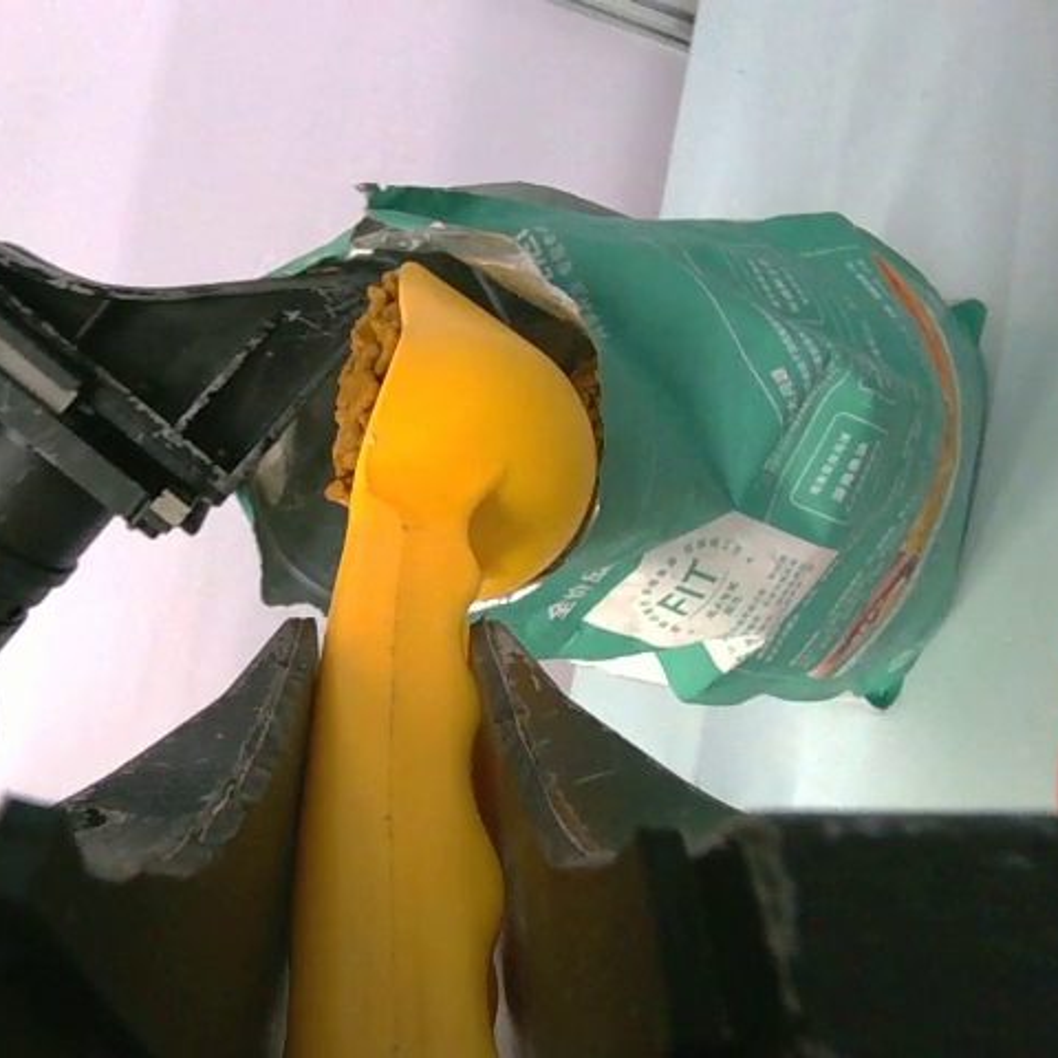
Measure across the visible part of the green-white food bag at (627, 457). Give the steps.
True span ≈ 13.5 cm
Edge pixels: (615, 657), (643, 221)
Span in the image = √((643 - 615)² + (657 - 221)²) = 437 px
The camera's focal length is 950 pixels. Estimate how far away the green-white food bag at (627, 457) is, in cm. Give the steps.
Distance from the camera = focal length × true span / span in the image = 950 × 13.5 / 437 = 29.3 cm
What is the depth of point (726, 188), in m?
0.74
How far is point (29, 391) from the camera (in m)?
0.26
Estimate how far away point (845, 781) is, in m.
0.50
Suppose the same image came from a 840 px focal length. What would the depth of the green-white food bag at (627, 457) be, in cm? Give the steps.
Distance from the camera = focal length × true span / span in the image = 840 × 13.5 / 437 = 25.9 cm
